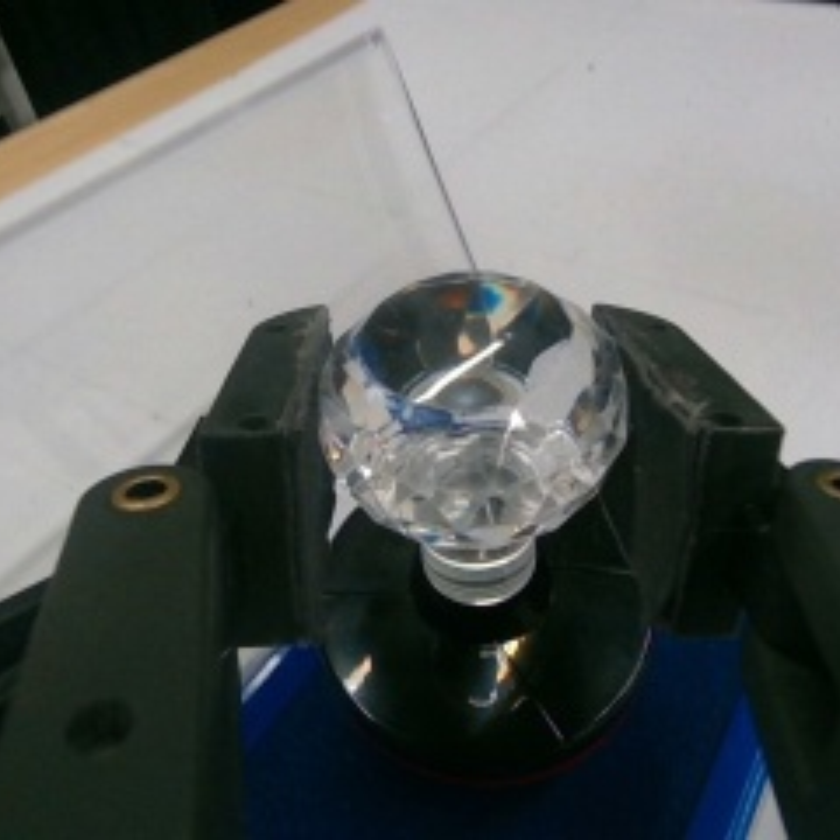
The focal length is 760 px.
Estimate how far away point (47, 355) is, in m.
0.23
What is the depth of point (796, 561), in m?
0.07
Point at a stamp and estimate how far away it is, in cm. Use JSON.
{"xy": [474, 526], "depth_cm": 8.4}
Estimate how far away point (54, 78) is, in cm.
167.0
